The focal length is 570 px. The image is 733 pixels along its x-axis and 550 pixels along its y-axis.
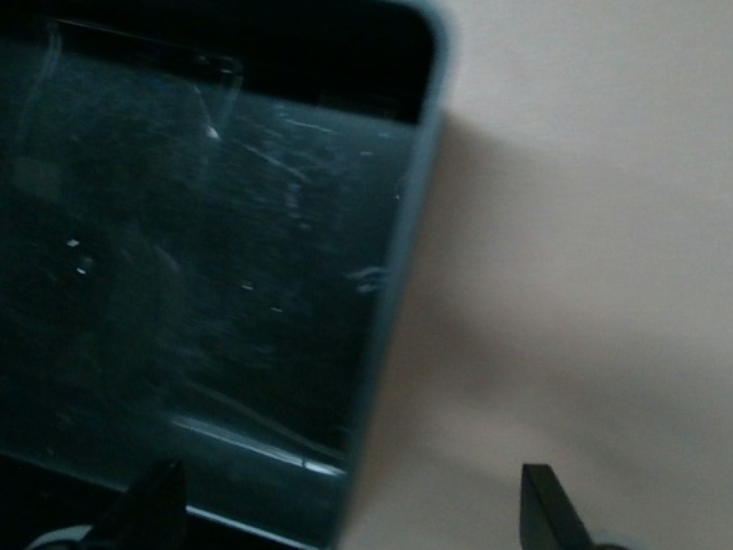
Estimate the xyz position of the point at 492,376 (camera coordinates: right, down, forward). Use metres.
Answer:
(0.057, 0.046, 0.256)

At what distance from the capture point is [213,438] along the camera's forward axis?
28.2 centimetres

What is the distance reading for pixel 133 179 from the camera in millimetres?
274

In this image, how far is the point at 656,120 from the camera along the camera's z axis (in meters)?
0.23

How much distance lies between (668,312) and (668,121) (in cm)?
8.0

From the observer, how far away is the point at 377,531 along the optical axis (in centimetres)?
27.6

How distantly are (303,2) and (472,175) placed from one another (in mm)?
106

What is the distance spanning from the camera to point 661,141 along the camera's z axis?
0.755 ft

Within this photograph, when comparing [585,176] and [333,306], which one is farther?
[333,306]

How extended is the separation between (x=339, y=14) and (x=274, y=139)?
9.1 centimetres

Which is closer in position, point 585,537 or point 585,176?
point 585,537

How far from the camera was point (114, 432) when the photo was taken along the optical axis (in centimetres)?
29.2

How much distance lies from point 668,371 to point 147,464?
0.822ft

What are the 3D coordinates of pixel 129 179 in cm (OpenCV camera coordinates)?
(-11.2, -4.5, 27.5)

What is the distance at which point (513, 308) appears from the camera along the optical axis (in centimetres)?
25.1

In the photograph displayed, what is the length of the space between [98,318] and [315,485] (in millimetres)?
134

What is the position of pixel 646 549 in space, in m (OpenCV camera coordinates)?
(0.127, 0.124, 0.252)

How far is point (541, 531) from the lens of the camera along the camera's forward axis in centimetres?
12.4

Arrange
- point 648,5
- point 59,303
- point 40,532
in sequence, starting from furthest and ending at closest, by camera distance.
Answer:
point 59,303
point 40,532
point 648,5

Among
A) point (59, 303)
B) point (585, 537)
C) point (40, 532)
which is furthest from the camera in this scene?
point (59, 303)

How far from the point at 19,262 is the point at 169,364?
0.09m

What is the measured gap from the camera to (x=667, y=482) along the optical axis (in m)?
0.25

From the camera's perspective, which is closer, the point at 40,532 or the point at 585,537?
the point at 585,537
